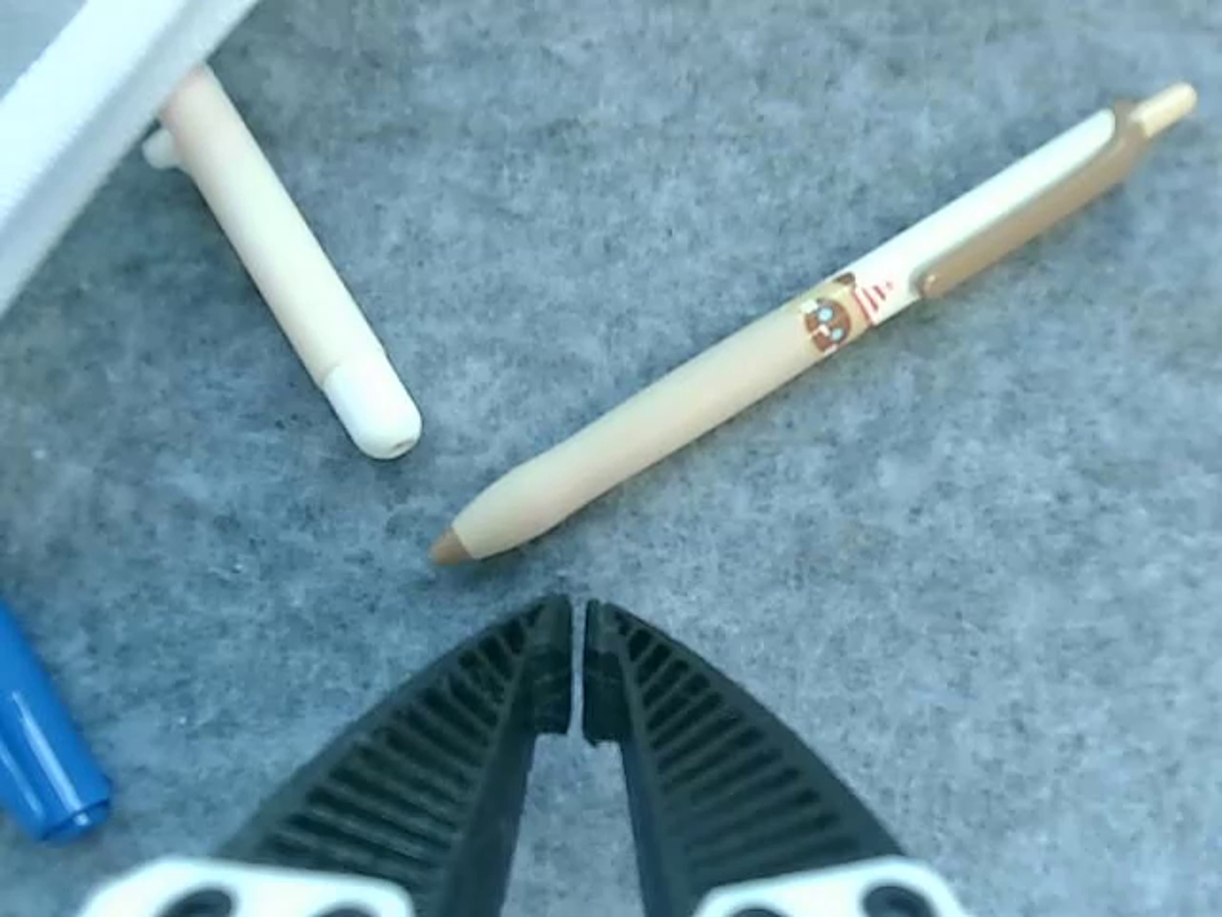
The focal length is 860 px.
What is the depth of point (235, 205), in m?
0.144
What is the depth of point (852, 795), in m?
0.087
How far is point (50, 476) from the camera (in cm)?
14.5
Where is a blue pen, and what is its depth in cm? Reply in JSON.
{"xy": [52, 784], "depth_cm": 12.8}
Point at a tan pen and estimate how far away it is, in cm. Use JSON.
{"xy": [1075, 167], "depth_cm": 14.1}
